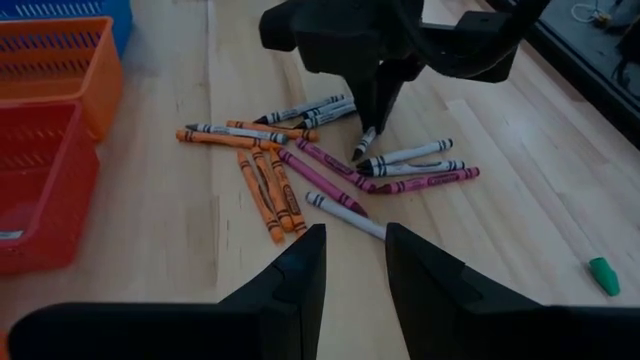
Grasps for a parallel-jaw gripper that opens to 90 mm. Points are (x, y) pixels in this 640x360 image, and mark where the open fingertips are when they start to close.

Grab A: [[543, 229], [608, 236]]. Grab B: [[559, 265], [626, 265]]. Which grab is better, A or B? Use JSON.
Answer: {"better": "B", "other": "misses"}

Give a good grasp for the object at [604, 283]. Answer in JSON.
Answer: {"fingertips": [[582, 283], [620, 272]]}

